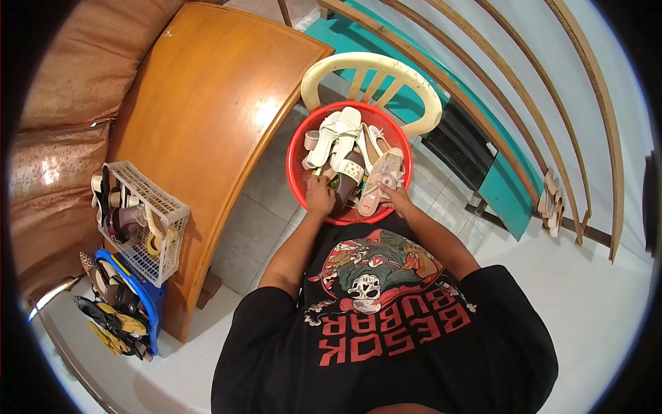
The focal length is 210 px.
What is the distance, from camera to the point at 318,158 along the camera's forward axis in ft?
2.410

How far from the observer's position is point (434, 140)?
76.1 centimetres

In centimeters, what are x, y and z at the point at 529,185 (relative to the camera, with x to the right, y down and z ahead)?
(81.4, -8.1, 60.9)

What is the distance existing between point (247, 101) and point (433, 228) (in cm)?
62.7

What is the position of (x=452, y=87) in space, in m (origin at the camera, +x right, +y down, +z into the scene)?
(0.362, -0.367, 0.517)

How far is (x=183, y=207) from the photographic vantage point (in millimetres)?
586

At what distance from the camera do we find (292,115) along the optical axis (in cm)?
124.5

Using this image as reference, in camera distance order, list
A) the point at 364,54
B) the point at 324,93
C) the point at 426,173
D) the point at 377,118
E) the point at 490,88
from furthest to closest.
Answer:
the point at 426,173, the point at 324,93, the point at 377,118, the point at 490,88, the point at 364,54

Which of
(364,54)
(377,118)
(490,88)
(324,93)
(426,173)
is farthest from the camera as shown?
(426,173)

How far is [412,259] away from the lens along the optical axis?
1.064 feet

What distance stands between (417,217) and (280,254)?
1.186 feet

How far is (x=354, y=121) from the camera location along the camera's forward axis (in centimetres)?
70.1

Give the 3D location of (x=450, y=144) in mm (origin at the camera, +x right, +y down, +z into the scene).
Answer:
(497, -260, 800)

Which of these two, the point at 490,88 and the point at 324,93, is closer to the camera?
the point at 490,88

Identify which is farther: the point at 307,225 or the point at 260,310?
the point at 307,225

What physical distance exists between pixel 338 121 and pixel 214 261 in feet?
4.519

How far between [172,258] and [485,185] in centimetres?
138.1

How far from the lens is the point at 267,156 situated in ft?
4.234

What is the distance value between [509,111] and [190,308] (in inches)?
61.96

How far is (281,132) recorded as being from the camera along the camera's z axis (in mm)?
1267

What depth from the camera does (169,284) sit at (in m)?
0.664

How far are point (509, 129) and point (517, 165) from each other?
27.3cm

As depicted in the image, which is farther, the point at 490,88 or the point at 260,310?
the point at 490,88
